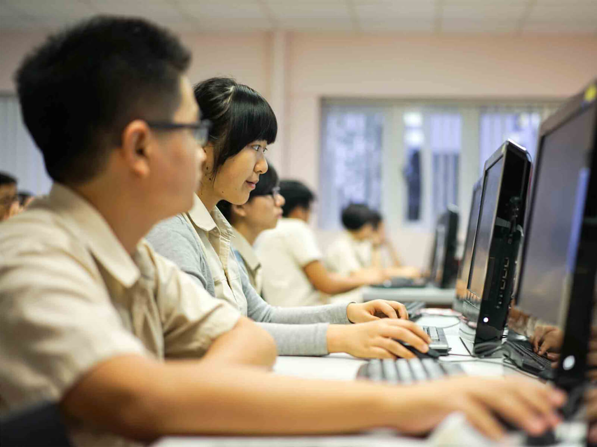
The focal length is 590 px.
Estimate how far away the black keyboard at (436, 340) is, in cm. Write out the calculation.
Edges: (432, 326), (442, 355)
Physical size ≈ 7.3 cm
Size in the image = √((442 - 432)² + (355 - 326)²) = 31 px
Depth = focal length · physical size / size in the image = 590 · 7.3 / 31 = 138.9 cm
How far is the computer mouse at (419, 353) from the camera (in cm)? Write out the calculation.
Edges: (397, 341), (439, 357)
Physical size ≈ 8.9 cm
Size in the image = √((439 - 397)² + (357 - 341)²) = 45 px
Depth = focal length · physical size / size in the image = 590 · 8.9 / 45 = 116.7 cm
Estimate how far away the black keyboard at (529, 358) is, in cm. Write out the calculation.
Edges: (505, 340), (550, 379)
Physical size ≈ 11.6 cm
Size in the image = √((550 - 505)² + (379 - 340)²) = 60 px
Depth = focal length · physical size / size in the image = 590 · 11.6 / 60 = 114.1 cm
